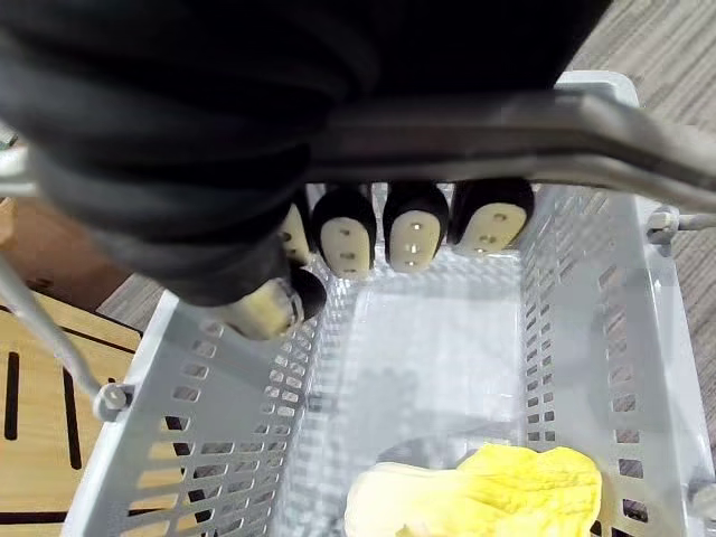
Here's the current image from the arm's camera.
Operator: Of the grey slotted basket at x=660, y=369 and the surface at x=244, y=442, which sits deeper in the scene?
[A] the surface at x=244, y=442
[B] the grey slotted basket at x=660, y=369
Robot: [A] the surface at x=244, y=442
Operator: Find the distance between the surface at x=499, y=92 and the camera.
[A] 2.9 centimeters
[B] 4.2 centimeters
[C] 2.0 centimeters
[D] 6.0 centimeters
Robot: [D] 6.0 centimeters
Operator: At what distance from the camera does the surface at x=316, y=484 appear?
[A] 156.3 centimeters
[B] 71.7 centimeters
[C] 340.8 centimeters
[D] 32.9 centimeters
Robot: [D] 32.9 centimeters
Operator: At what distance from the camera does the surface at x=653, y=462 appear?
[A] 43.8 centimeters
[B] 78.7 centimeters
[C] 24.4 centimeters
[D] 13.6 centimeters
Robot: [D] 13.6 centimeters
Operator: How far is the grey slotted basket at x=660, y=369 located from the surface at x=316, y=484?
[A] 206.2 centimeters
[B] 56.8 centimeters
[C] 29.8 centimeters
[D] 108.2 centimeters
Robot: [C] 29.8 centimeters
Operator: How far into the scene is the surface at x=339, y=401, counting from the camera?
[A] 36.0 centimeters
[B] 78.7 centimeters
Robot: [A] 36.0 centimeters
